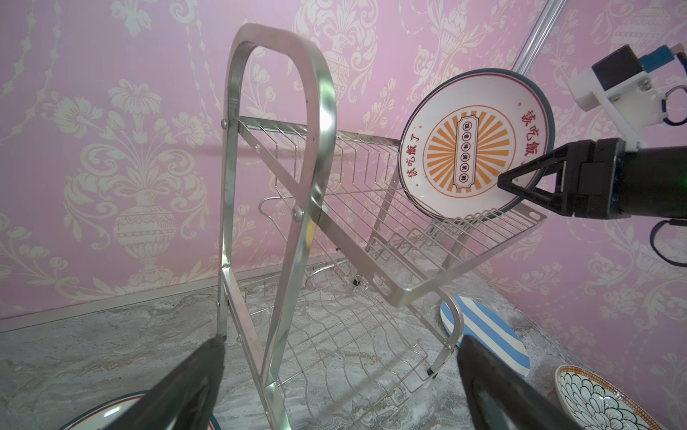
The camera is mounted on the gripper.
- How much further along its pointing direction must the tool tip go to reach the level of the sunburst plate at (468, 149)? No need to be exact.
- 29 centimeters.
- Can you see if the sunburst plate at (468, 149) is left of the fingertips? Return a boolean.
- False
